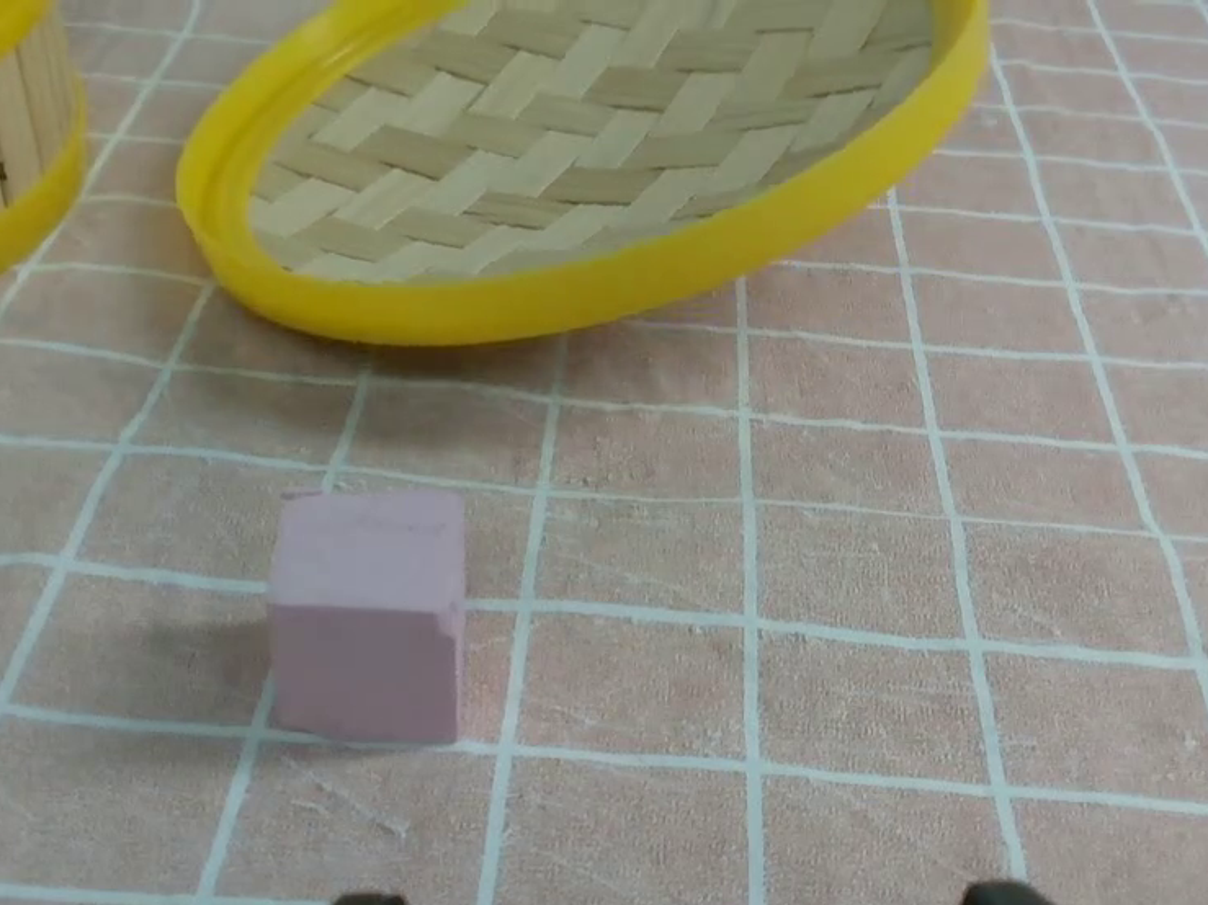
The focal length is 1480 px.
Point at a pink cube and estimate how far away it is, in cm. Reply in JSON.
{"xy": [370, 552], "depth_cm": 27.5}
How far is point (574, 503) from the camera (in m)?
0.342
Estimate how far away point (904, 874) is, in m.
0.270
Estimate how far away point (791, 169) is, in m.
0.383
